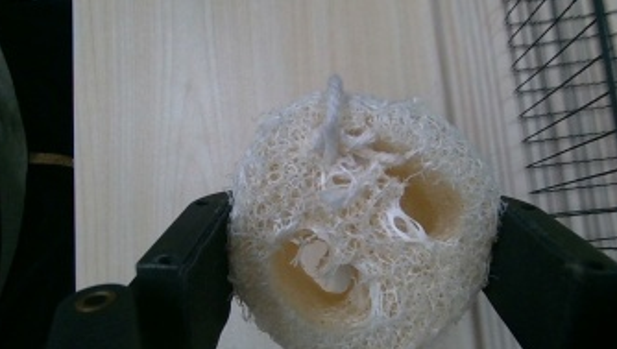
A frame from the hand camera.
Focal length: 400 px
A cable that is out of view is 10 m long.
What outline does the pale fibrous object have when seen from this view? It has a roughly round outline.
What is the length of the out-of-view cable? 10 m
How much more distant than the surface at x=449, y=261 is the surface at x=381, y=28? 5.7 inches
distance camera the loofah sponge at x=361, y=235 3.2 inches
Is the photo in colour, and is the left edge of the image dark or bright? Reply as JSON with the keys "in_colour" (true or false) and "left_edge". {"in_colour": true, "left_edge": "dark"}
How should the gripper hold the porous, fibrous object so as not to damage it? It should squeeze gently from both sides so the fibres aren't crushed.
